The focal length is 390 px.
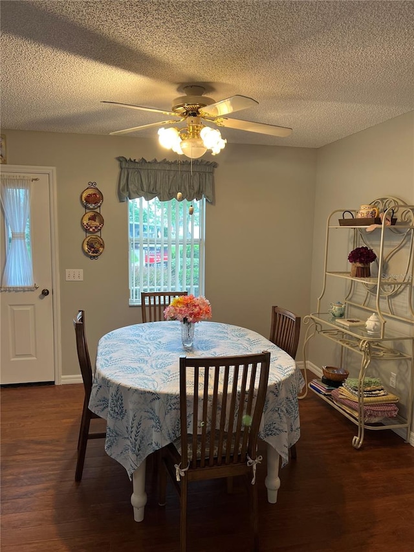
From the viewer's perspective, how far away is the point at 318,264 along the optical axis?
425cm

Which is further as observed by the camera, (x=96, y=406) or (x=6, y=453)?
(x=6, y=453)

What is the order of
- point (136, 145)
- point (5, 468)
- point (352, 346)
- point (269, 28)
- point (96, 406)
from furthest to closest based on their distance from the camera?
point (136, 145)
point (352, 346)
point (5, 468)
point (96, 406)
point (269, 28)

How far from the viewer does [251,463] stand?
190cm

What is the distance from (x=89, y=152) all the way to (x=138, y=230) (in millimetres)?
871

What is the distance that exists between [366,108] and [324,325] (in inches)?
83.3

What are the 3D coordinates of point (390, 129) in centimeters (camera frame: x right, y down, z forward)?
(145, -116, 312)

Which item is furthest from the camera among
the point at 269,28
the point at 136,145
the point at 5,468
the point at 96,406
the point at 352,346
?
the point at 136,145

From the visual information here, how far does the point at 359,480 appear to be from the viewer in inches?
98.7

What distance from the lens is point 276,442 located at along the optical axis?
2.04m

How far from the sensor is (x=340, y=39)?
1.84 meters

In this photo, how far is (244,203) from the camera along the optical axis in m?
4.13

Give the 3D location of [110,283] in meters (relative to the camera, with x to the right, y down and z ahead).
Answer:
(-0.96, 0.08, 3.94)

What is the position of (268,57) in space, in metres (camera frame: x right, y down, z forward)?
(0.32, -1.13, 2.04)

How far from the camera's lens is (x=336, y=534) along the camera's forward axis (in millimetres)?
2047

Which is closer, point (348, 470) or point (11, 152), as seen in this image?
point (348, 470)

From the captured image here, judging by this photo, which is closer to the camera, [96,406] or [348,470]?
[96,406]

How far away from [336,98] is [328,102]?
3.8 inches

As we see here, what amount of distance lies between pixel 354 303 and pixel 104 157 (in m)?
2.72

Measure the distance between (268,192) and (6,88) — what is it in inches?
101

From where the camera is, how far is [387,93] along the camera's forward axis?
255 centimetres

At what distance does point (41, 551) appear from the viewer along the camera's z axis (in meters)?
1.90

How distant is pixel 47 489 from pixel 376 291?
2.81 m
